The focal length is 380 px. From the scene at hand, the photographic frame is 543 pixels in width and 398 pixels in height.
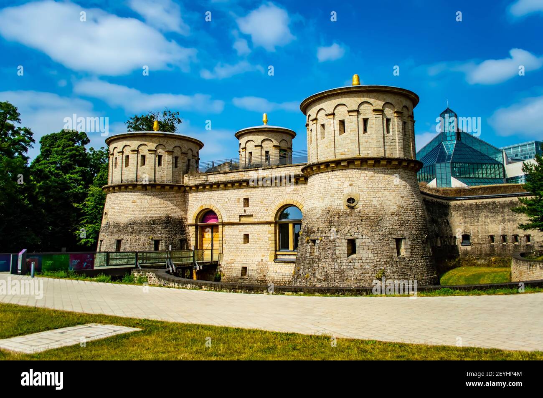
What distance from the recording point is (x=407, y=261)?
17875 mm

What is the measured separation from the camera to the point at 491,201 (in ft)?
103

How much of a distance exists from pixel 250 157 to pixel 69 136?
18306 mm

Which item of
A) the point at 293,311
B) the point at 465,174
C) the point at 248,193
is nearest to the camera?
the point at 293,311

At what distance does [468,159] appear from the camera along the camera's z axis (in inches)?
2392

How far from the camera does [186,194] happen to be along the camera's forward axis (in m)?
27.7

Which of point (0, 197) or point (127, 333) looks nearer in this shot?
point (127, 333)

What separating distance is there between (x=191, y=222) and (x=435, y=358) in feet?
75.1

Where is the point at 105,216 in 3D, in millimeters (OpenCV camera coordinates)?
(-11914, 1277, 27234)

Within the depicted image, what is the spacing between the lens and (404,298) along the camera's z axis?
12.5 metres

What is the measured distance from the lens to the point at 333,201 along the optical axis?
19.0 m

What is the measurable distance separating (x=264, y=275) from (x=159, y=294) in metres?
11.5

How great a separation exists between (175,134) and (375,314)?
849 inches

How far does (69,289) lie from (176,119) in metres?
33.1

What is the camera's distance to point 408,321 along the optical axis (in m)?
8.71

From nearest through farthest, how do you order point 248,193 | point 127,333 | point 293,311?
point 127,333
point 293,311
point 248,193

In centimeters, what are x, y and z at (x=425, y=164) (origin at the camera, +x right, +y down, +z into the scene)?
(2598, -580, 6372)

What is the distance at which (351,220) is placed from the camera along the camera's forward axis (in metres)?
18.4

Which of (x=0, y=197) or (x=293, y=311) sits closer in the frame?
(x=293, y=311)

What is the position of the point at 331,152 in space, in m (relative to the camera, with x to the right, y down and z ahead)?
(3.11, -2.38, 19.53)

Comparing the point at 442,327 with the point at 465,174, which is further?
the point at 465,174

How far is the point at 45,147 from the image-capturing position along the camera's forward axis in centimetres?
3619
